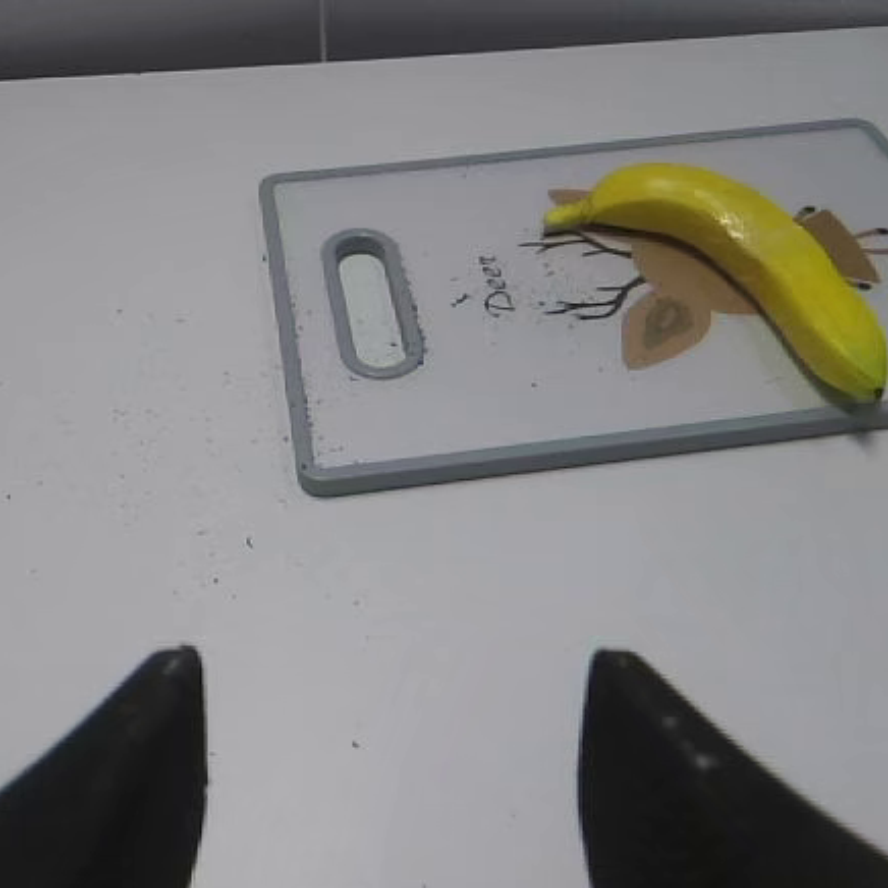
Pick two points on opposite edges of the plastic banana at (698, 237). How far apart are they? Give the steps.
Real size ≈ 16.1 cm
Edge pixels: (599, 182), (884, 339)
Size in the image = √((884 − 599)² + (339 − 182)²) = 325 px
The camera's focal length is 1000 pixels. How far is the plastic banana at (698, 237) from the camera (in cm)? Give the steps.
Distance from the camera = focal length × real size / size in the image = 1000 × 16.1 / 325 = 49.5 cm
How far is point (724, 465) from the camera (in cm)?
43.8
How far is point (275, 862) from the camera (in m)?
0.33
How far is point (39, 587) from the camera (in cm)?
39.6
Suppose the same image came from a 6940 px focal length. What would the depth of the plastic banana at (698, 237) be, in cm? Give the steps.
Distance from the camera = focal length × real size / size in the image = 6940 × 16.1 / 325 = 343.8 cm
